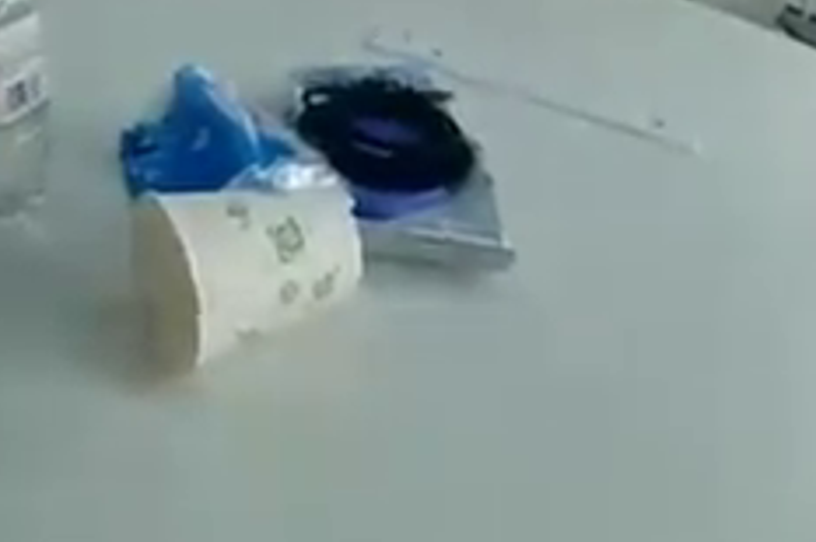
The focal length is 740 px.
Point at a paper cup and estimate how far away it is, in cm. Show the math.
Location: (236, 264)
Edges: (243, 195), (251, 338)
Span in the image = √((251 − 243)² + (338 − 195)²) = 143 px
Actual span ≈ 5.8 cm
Depth = focal length × actual span / span in the image = 740 × 5.8 / 143 = 30.0 cm
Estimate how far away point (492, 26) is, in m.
0.698
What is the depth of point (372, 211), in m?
0.397
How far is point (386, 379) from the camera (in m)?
0.312
